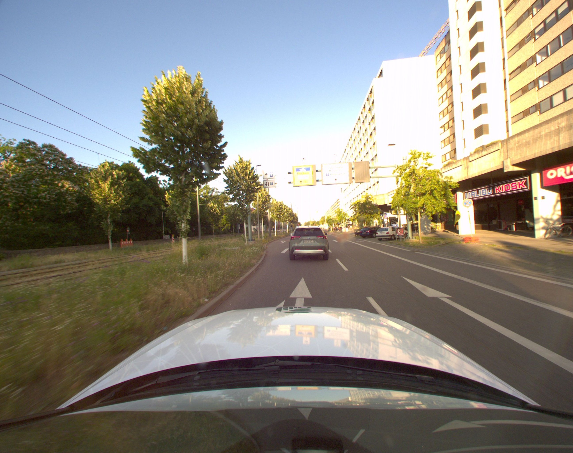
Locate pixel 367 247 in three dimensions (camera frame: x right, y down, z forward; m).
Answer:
(5.76, 1.67, 16.09)

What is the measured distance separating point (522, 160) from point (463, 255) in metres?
8.22

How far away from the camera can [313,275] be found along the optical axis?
6.92 meters

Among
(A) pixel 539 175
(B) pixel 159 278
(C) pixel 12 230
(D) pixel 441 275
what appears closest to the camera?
(B) pixel 159 278

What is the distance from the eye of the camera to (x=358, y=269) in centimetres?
783

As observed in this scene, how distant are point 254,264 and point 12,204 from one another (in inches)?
1381

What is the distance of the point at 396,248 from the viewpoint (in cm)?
1507

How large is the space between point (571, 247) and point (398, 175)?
38.3 feet

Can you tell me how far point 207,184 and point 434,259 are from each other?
1041cm

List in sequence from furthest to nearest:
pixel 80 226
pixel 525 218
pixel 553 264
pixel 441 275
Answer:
pixel 80 226 → pixel 525 218 → pixel 553 264 → pixel 441 275

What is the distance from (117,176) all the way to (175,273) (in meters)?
18.1

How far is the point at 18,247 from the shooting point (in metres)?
22.0

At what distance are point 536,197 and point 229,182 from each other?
21.1 meters

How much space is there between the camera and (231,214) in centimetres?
4742

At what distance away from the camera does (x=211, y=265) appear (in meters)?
7.07

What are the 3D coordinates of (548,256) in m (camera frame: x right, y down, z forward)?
(10.34, 1.24, 8.58)

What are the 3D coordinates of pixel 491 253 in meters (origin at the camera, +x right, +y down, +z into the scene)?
(9.61, 1.35, 10.27)

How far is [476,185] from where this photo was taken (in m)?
20.7

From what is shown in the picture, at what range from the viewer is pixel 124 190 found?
62.6 feet

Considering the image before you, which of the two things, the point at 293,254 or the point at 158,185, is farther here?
the point at 158,185

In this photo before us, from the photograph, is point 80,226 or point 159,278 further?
point 80,226

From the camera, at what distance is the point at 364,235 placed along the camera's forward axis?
28266 millimetres

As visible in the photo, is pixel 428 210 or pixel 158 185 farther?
pixel 158 185
